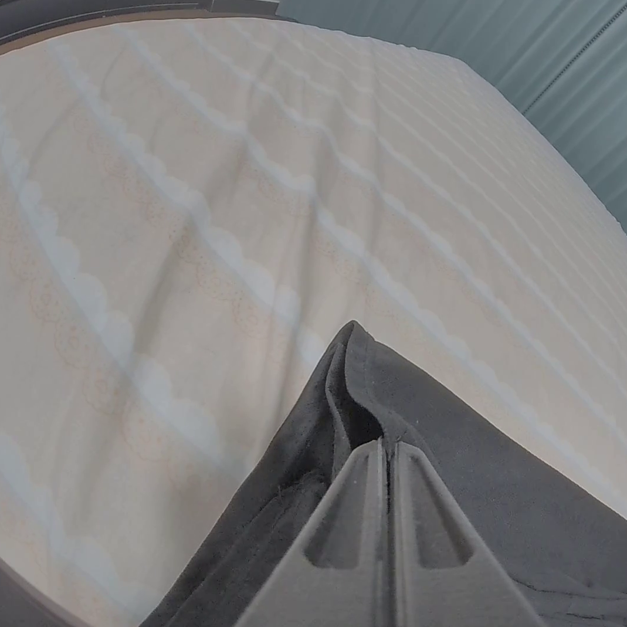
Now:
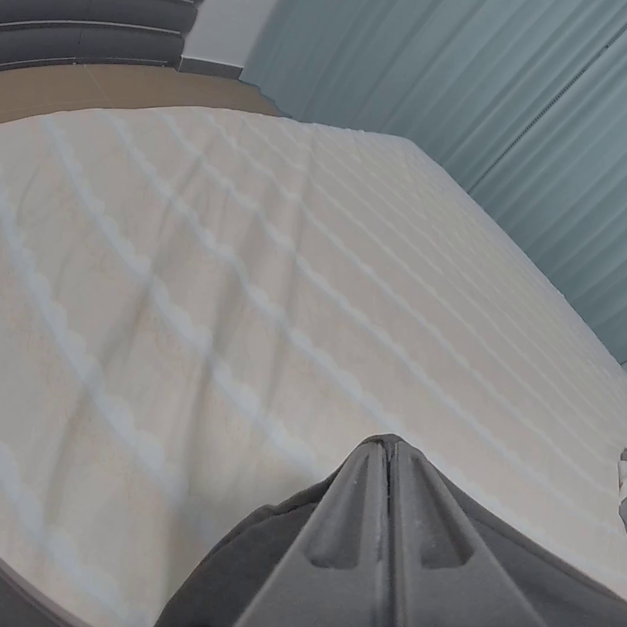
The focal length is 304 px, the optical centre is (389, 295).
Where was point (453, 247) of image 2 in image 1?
[515, 156]
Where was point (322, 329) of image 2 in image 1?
[411, 197]
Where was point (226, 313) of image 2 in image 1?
[323, 171]
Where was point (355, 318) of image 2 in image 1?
[439, 194]
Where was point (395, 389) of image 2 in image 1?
[481, 259]
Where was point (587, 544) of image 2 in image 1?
out of view
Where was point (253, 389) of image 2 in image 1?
[356, 234]
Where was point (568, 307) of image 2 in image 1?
[624, 235]
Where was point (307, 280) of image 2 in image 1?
[391, 157]
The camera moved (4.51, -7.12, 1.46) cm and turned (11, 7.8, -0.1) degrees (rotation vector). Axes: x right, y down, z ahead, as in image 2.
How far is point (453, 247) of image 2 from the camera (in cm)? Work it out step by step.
Match in image 1: (515, 156)
Lens distortion: too large to triangulate
Estimated depth ≈ 65.1 cm
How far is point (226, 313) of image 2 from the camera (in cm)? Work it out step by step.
Match in image 1: (323, 171)
Lens distortion: too large to triangulate
Estimated depth ≈ 22.9 cm
